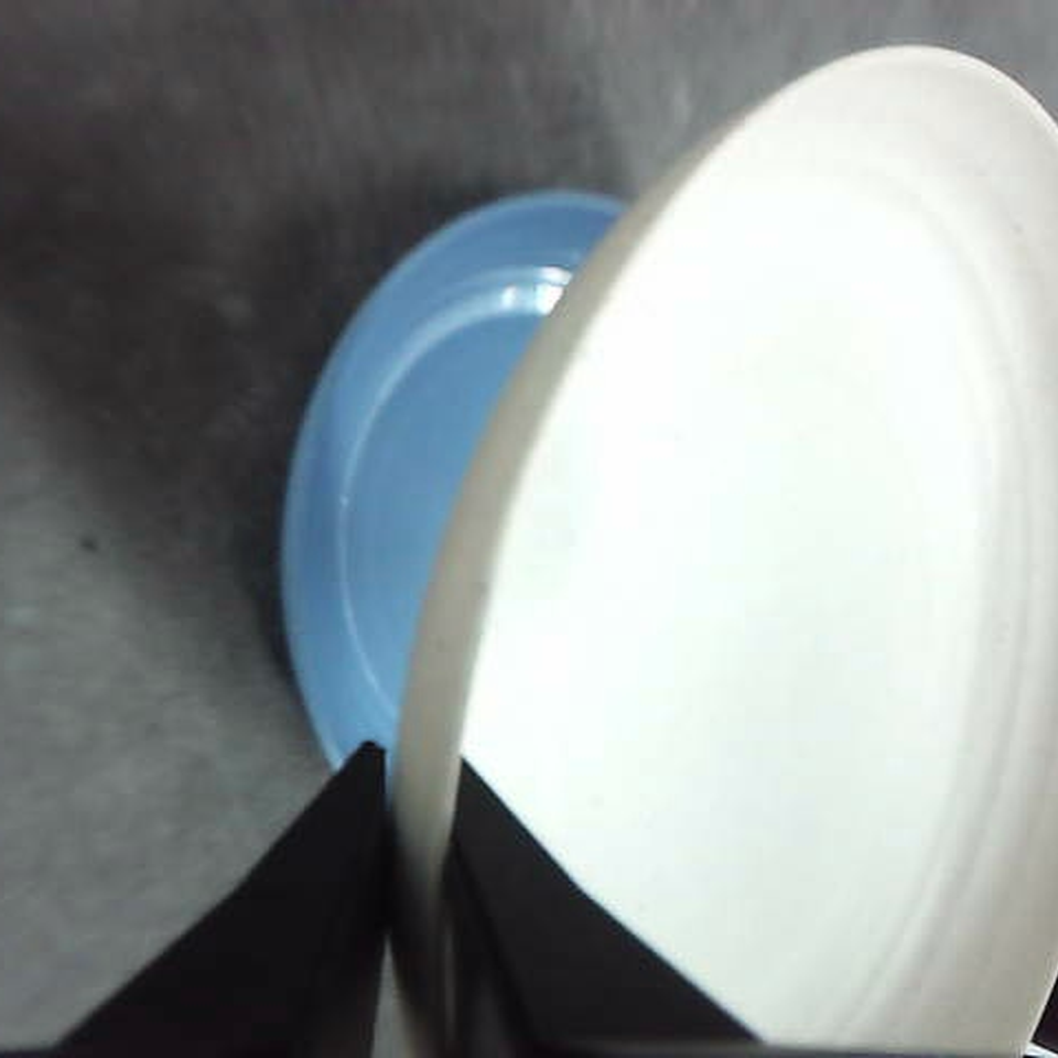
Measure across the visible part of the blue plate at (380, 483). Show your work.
True size ≈ 14.2 cm
Opposite edges: (299, 692), (510, 199)
Size in pixels = √((510 − 299)² + (692 − 199)²) = 536 px
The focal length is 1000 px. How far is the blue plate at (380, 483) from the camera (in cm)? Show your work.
Depth = focal length × true size / size in pixels = 1000 × 14.2 / 536 = 26.5 cm
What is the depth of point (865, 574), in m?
0.210
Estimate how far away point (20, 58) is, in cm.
22.6
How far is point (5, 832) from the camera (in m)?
0.229
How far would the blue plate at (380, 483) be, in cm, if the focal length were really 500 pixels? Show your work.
Depth = focal length × true size / size in pixels = 500 × 14.2 / 536 = 13.2 cm
